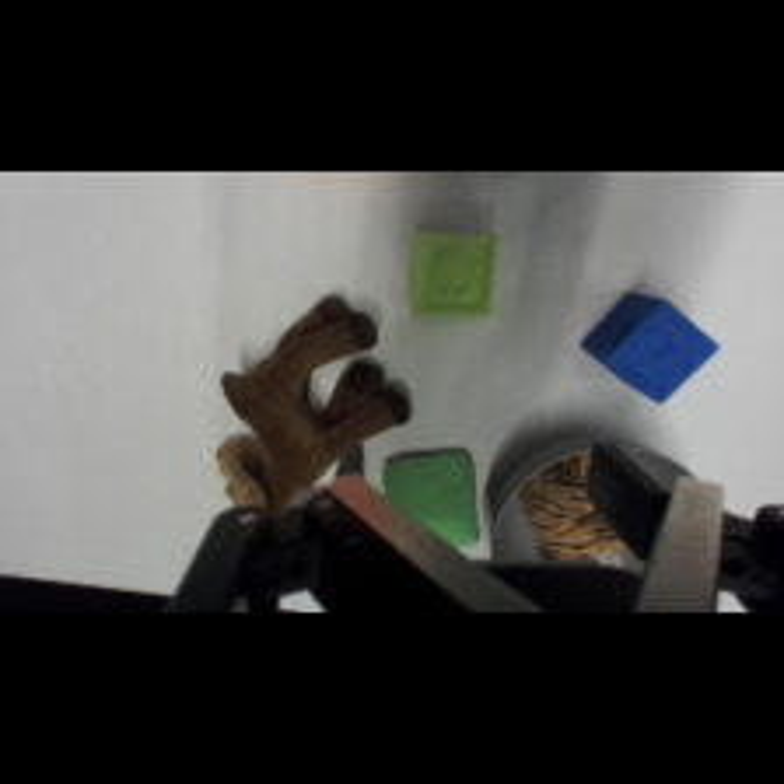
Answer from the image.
If a robot used the brown toy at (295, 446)'s position as its estimate of where the green block at (453, 274) is, which way would that estimate be off in the image, left or right?
A) right B) left
Answer: B
If the arm must stay on the far side of the brown toy from the green block at (453, 274), which side of the brown toy should it be on, right or left?
A) right B) left
Answer: B
Compared with panning left, does panning the camera right carry more or less chance of the blue cube at (649, 344) blocking the middle of the view?
A) less B) more
Answer: B
Does a band rising from the image's bottom edge touch the green block at (453, 274) before it touches the brown toy?
A) yes B) no
Answer: B
